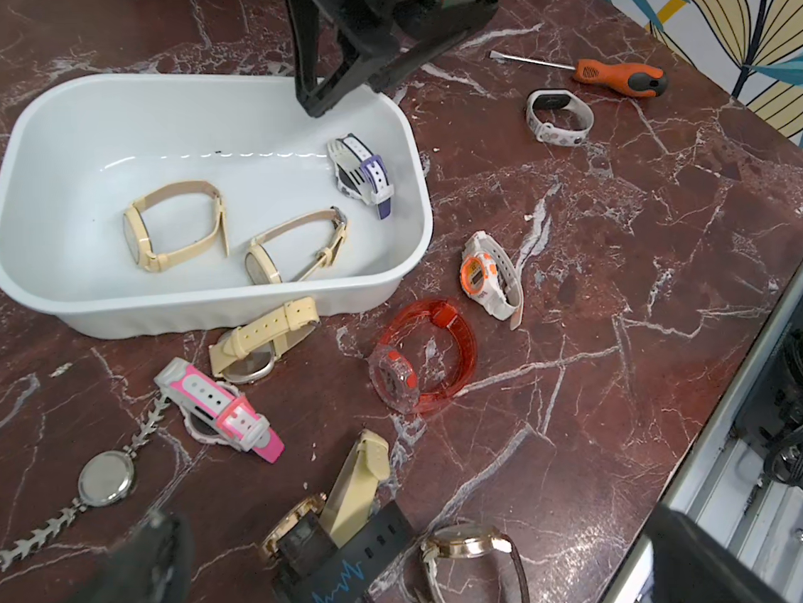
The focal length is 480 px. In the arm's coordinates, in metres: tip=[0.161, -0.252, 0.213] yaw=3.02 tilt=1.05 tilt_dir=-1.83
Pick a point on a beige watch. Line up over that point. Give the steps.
Beige watch: at (155, 262)
Spot straight below the gripper: (344, 564)
Gap right in the picture ≈ -0.130 m
Gap up in the picture ≈ 0.160 m
Picture right, in the arm's axes = (cos(yaw), sin(yaw)) = (cos(3.02), sin(3.02)) = (-0.993, 0.121)
Picture up, in the arm's axes = (-sin(yaw), cos(yaw)) = (-0.121, -0.993)
Move = gap right × picture right + gap up × picture up = -0.130 × (-0.993, 0.121) + 0.160 × (-0.121, -0.993) = (0.110, -0.175) m
Goal = tip + move = (0.161, -0.252) + (0.110, -0.175) = (0.271, -0.427) m
Distance to move = √(0.110² + (-0.175)²) = 0.207 m
Lined up before moving (within 0.02 m)? 0.207 ≥ 0.02, so no
